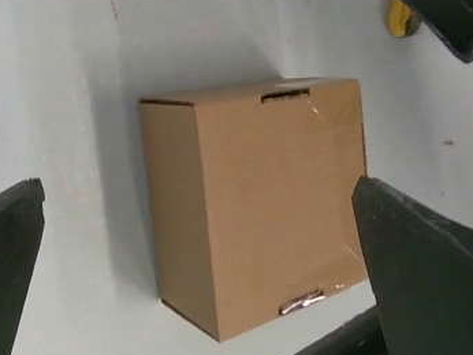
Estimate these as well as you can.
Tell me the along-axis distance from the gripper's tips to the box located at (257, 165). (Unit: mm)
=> 60 millimeters.
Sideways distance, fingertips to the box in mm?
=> Right 28 millimeters.
